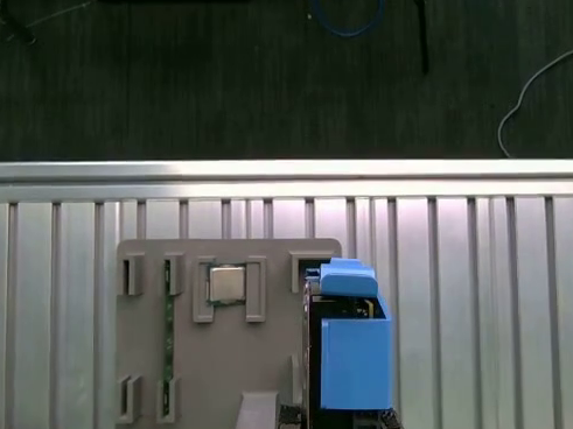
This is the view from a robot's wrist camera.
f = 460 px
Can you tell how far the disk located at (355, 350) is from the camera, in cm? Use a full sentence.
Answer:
The disk located at (355, 350) is at a depth of 12.4 centimeters.
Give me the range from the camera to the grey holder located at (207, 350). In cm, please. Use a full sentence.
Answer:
The camera is separated from the grey holder located at (207, 350) by 42.2 centimeters.
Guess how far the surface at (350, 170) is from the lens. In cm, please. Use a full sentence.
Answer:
Along the camera's viewing axis, the surface at (350, 170) is 44.4 centimeters out.
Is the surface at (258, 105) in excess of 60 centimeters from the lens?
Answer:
yes
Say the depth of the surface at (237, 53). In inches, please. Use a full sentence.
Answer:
Along the camera's viewing axis, the surface at (237, 53) is 51.2 inches out.
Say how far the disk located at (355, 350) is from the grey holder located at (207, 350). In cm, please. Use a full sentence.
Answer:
Going straight from the disk located at (355, 350) to the grey holder located at (207, 350) covers 32.3 centimeters.
